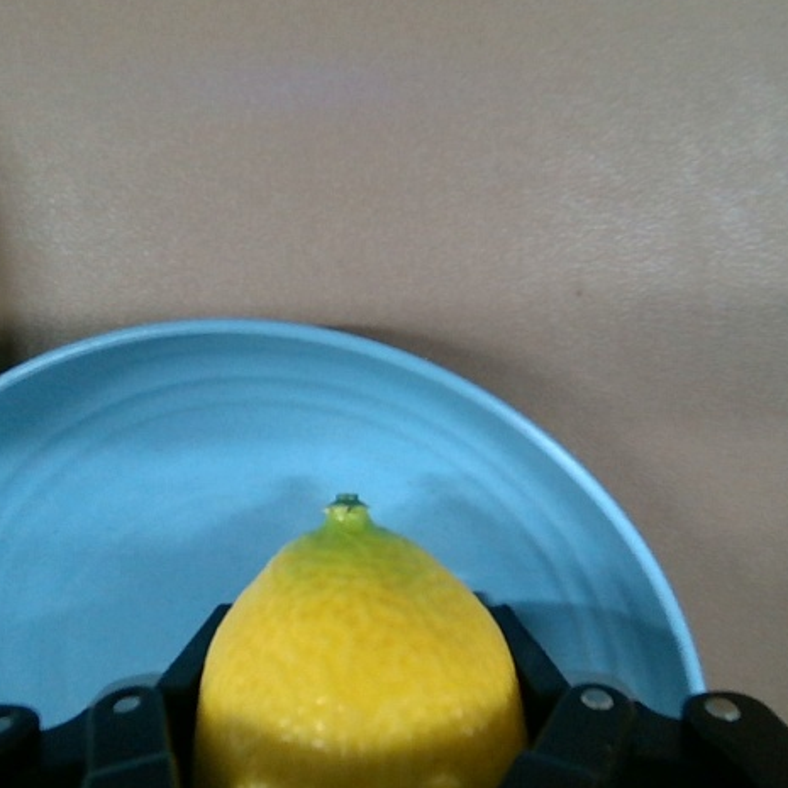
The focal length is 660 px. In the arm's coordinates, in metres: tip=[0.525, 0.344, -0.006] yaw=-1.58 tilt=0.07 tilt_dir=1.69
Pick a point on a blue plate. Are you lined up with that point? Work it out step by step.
Blue plate: pixel (104, 493)
Where the gripper would land: (368, 623)
Offset right in the picture ~ -0.060 m
Offset up in the picture ~ 0.036 m
Picture right, in the arm's axes = (cos(yaw), sin(yaw)) = (cos(-1.58), sin(-1.58)) = (-0.009, -1.000)
Picture up, in the arm's axes = (-sin(yaw), cos(yaw)) = (1.000, -0.009)
Move = offset right * picture right + offset up * picture up = -0.060 * (-0.009, -1.000) + 0.036 * (1.000, -0.009) = (0.037, 0.060) m
Target = tip + move = (0.525, 0.344) + (0.037, 0.060) = (0.562, 0.404) m
Distance to move = sqrt(0.037**2 + 0.060**2) = 0.070 m
Lined up (within 0.02 m)? 0.070 >= 0.02, so no
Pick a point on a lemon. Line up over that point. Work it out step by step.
Lemon: pixel (360, 673)
Where the gripper would land: (368, 623)
Offset right in the picture ~ 0.006 m
Offset up in the picture ~ 0.022 m (measured in the arm's xy plane; from this camera angle, the point appears below the landing spot)
Picture right, in the arm's axes = (cos(yaw), sin(yaw)) = (cos(-1.58), sin(-1.58)) = (-0.009, -1.000)
Picture up, in the arm's axes = (-sin(yaw), cos(yaw)) = (1.000, -0.009)
Move = offset right * picture right + offset up * picture up = 0.006 * (-0.009, -1.000) + 0.022 * (1.000, -0.009) = (0.022, -0.006) m
Target = tip + move = (0.525, 0.344) + (0.022, -0.006) = (0.547, 0.338) m
Distance to move = sqrt(0.022**2 + (-0.006)**2) = 0.023 m
Lined up to begin with (within 0.02 m)? 0.023 >= 0.02, so no
